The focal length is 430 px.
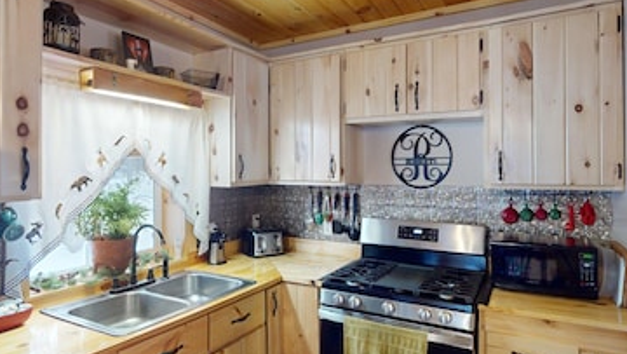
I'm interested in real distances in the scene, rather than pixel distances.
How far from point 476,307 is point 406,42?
1.52m

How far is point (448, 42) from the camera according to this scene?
2459mm

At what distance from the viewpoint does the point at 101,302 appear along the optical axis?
2.01 meters

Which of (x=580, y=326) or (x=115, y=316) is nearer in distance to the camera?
(x=580, y=326)

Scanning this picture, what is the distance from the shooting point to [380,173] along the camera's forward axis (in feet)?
9.54

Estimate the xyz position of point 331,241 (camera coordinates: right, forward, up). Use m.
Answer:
(0.13, 3.02, -0.48)

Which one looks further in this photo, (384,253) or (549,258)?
(384,253)

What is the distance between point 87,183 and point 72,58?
57 centimetres

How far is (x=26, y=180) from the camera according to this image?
1554mm

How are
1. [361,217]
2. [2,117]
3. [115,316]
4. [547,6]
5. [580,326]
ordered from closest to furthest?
[2,117] → [580,326] → [115,316] → [547,6] → [361,217]

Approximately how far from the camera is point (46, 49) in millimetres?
1731

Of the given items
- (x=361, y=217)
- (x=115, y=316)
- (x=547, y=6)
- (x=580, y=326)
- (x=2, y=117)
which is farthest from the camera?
(x=361, y=217)

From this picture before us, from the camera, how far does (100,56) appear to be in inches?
80.2

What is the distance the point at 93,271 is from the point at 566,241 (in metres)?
2.53

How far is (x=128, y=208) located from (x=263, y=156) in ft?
3.23

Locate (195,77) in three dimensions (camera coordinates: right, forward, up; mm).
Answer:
(-696, 2605, 567)

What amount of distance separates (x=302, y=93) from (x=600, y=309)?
205 centimetres

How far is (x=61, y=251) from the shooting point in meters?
2.04

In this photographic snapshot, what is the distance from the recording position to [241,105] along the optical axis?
2.77m

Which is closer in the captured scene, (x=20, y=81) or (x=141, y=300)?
(x=20, y=81)

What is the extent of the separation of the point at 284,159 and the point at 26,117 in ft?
5.27

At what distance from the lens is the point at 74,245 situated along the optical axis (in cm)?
203

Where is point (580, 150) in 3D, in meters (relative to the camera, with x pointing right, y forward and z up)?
(1.30, 2.12, 0.11)
